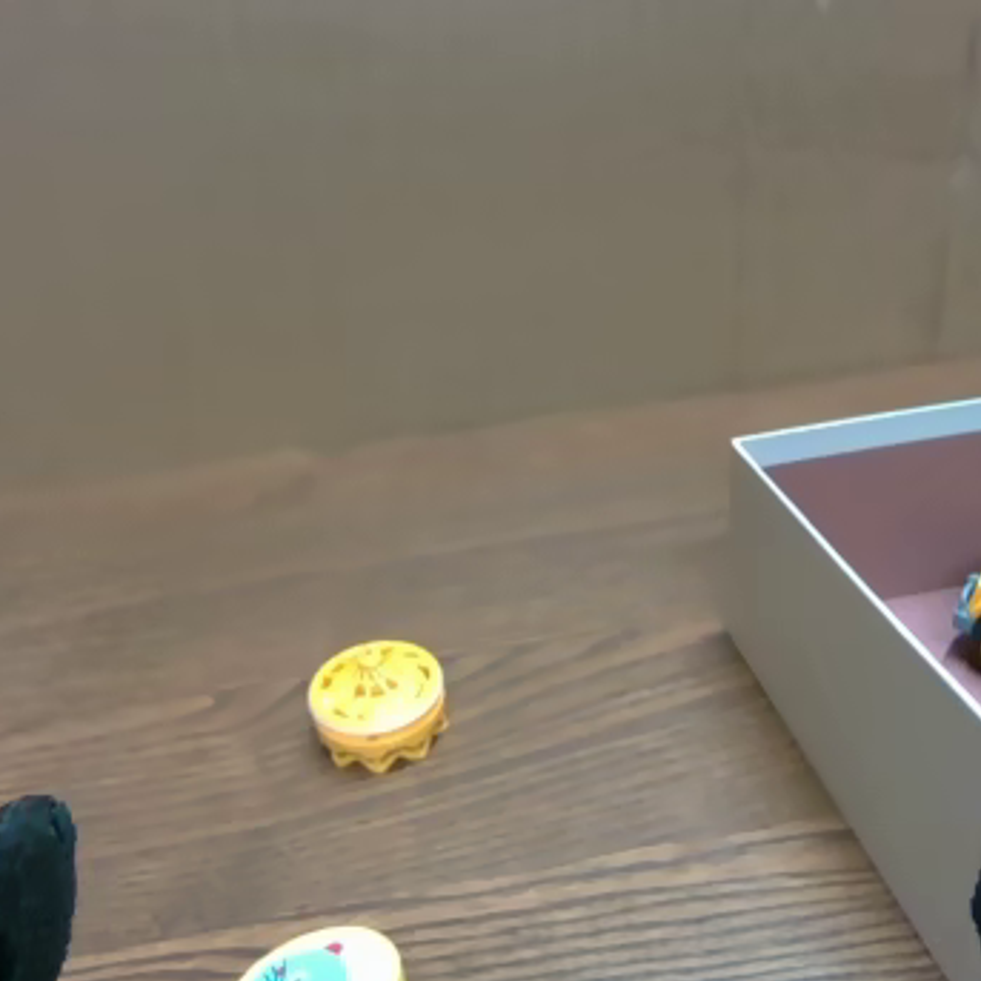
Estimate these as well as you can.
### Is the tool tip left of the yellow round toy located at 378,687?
no

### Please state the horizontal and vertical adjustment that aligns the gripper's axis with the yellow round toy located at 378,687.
5.7 cm left, then 13.8 cm down

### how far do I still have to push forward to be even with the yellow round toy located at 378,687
21.4 cm

